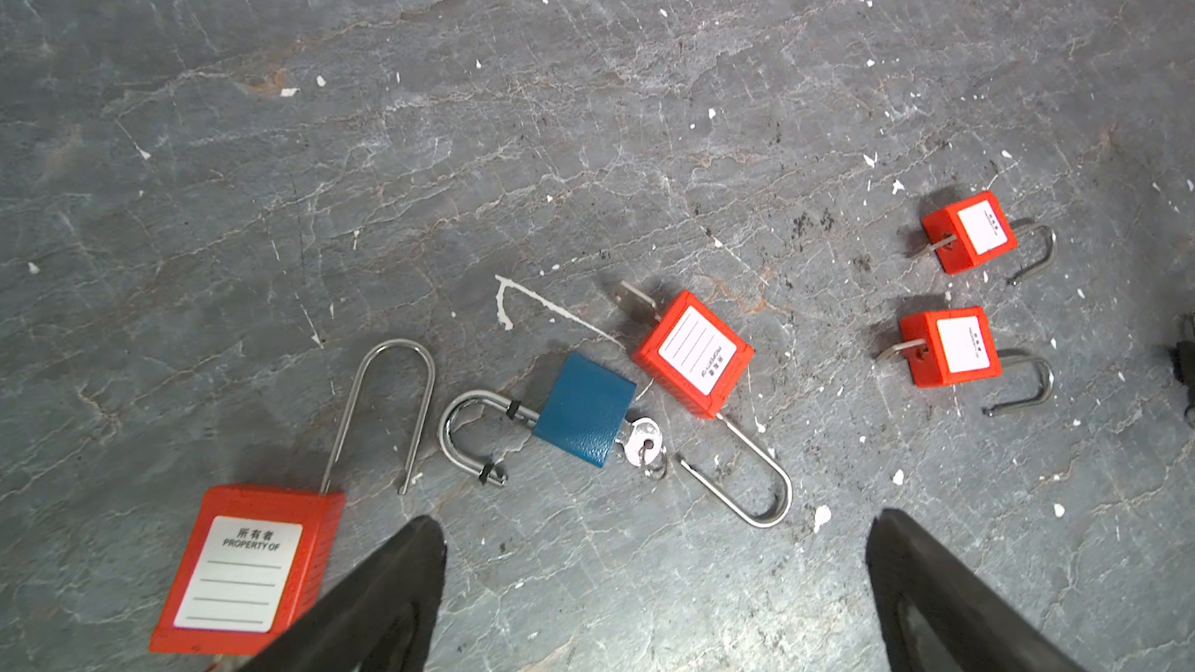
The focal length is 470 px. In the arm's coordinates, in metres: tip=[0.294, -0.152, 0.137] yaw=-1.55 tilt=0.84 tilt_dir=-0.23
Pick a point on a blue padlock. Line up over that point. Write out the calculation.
Blue padlock: pixel (584, 416)
Going straight down, the gripper lands at: (579, 499)
Error right in the image ≈ -0.001 m
Error up in the image ≈ 0.032 m
Image right, in the arm's axes = (cos(yaw), sin(yaw)) = (cos(-1.55), sin(-1.55)) = (0.021, -1.000)
Image up, in the arm's axes = (-sin(yaw), cos(yaw)) = (1.000, 0.021)
Move = error right × image right + error up × image up = -0.001 × (0.021, -1.000) + 0.032 × (1.000, 0.021) = (0.032, 0.002) m
Target = tip + move = (0.294, -0.152) + (0.032, 0.002) = (0.326, -0.150) m
Distance to move = √(0.032² + 0.002²) = 0.032 m
Already lined up (within 0.02 m)? 0.032 ≥ 0.02, so no
